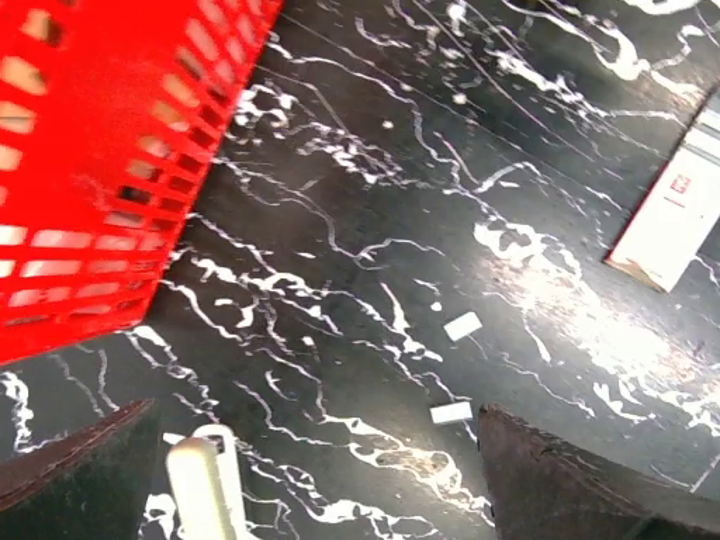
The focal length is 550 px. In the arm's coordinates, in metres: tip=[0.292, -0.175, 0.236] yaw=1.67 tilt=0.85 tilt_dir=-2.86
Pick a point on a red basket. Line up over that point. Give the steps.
Red basket: at (26, 229)
Going straight down, the gripper lands at: (385, 359)
Gap right in the image ≈ -0.141 m
Gap up in the image ≈ 0.062 m
Image right, in the arm's axes = (cos(yaw), sin(yaw)) = (cos(1.67), sin(1.67)) = (-0.099, 0.995)
Image up, in the arm's axes = (-sin(yaw), cos(yaw)) = (-0.995, -0.099)
Move = gap right × image right + gap up × image up = -0.141 × (-0.099, 0.995) + 0.062 × (-0.995, -0.099) = (-0.048, -0.146) m
Target = tip + move = (0.292, -0.175) + (-0.048, -0.146) = (0.244, -0.321) m
Distance to move = √((-0.048)² + (-0.146)²) = 0.154 m
Lined up before moving (within 0.02 m)? 0.154 ≥ 0.02, so no
